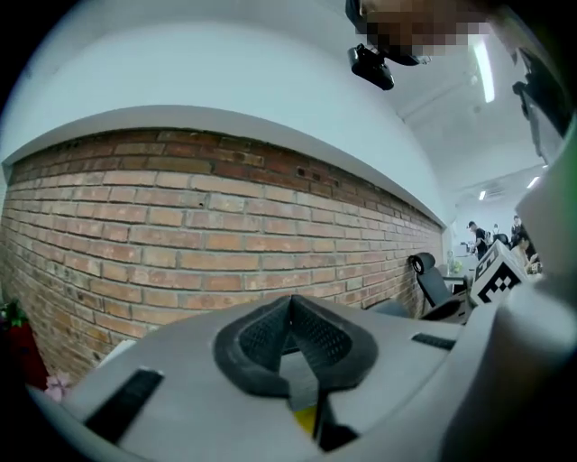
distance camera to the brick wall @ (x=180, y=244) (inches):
12.5
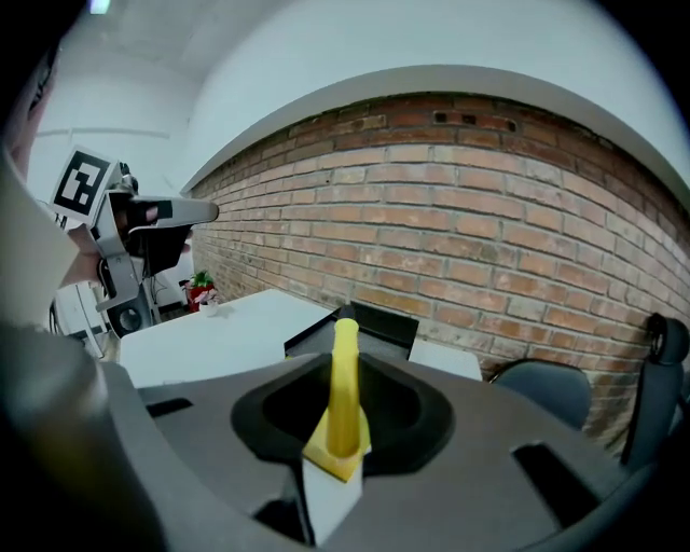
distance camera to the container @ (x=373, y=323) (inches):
14.1
